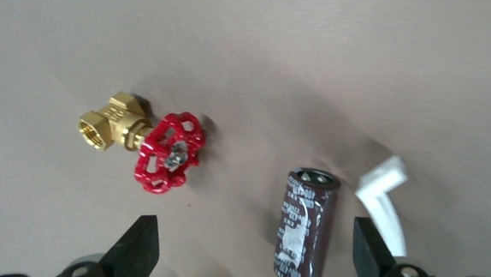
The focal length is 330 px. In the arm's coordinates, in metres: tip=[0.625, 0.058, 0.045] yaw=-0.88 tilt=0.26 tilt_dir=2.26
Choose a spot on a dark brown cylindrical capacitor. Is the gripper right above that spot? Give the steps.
Dark brown cylindrical capacitor: pixel (304, 227)
Where the gripper would land: (280, 199)
Error right in the image ~ 0.020 m
Error up in the image ~ -0.005 m
Image right, in the arm's axes = (cos(yaw), sin(yaw)) = (cos(-0.88), sin(-0.88)) = (0.637, -0.771)
Image up, in the arm's axes = (-sin(yaw), cos(yaw)) = (0.771, 0.637)
Move = error right * image right + error up * image up = 0.020 * (0.637, -0.771) + (-0.005) * (0.771, 0.637) = (0.009, -0.019) m
New position = tip + move = (0.625, 0.058) + (0.009, -0.019) = (0.634, 0.039) m
Length of the move = sqrt(0.009**2 + (-0.019)**2) = 0.021 m
Lined up (within 0.02 m)? 0.021 >= 0.02, so no
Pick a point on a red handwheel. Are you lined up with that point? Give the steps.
Red handwheel: pixel (144, 143)
Where the gripper would land: (280, 199)
Error right in the image ~ -0.063 m
Error up in the image ~ 0.043 m
Image right, in the arm's axes = (cos(yaw), sin(yaw)) = (cos(-0.88), sin(-0.88)) = (0.637, -0.771)
Image up, in the arm's axes = (-sin(yaw), cos(yaw)) = (0.771, 0.637)
Move = error right * image right + error up * image up = -0.063 * (0.637, -0.771) + 0.043 * (0.771, 0.637) = (-0.007, 0.076) m
New position = tip + move = (0.625, 0.058) + (-0.007, 0.076) = (0.618, 0.134) m
Length of the move = sqrt((-0.007)**2 + 0.076**2) = 0.076 m
Lined up (within 0.02 m)? 0.076 >= 0.02, so no
